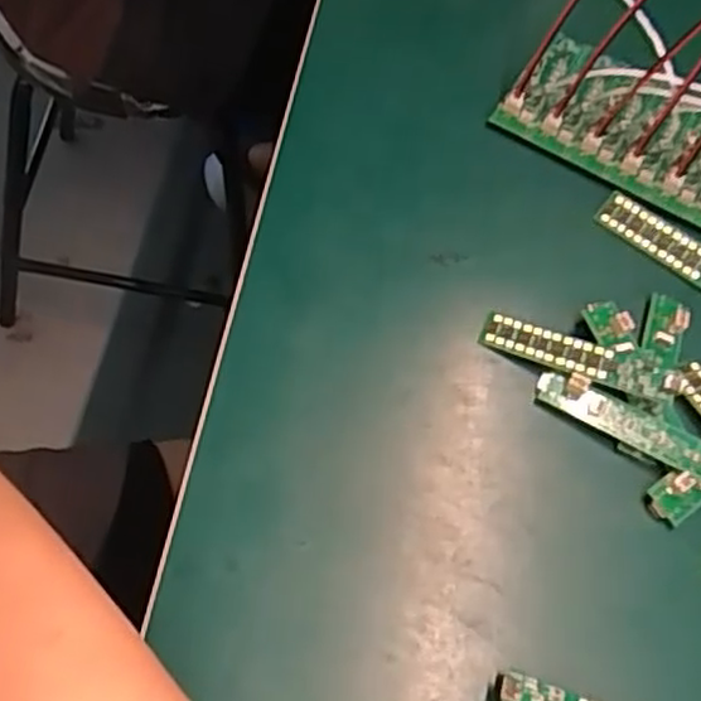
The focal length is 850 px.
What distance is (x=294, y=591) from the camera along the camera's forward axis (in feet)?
1.053

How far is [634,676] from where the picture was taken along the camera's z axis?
0.328 meters

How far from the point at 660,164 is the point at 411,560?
0.244 m

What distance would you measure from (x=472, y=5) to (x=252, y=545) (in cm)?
40.1

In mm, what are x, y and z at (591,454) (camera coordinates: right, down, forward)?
(102, 45, 371)

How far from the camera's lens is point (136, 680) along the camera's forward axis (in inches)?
8.43

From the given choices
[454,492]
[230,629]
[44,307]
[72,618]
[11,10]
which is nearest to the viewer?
[72,618]

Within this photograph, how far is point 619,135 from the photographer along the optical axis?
45.6cm

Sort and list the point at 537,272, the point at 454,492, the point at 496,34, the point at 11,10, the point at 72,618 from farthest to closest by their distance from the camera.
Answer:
the point at 11,10, the point at 496,34, the point at 537,272, the point at 454,492, the point at 72,618

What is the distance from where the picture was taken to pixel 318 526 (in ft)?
1.100

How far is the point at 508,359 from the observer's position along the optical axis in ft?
1.268

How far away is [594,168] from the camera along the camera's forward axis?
44.8 centimetres

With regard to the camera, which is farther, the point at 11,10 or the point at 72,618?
the point at 11,10

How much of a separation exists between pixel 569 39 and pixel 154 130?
946 mm

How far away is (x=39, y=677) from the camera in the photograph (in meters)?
0.206

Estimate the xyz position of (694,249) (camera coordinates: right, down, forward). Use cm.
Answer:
(16.2, -4.8, 42.2)

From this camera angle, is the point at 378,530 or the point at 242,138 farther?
the point at 242,138

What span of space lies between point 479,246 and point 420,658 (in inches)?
7.75

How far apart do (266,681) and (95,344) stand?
0.913 metres

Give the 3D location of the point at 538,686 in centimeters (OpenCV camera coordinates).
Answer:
(6.8, 12.2, 31.2)

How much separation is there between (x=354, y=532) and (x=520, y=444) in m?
0.084

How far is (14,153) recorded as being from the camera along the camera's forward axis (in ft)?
3.128

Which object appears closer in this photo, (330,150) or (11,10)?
(330,150)
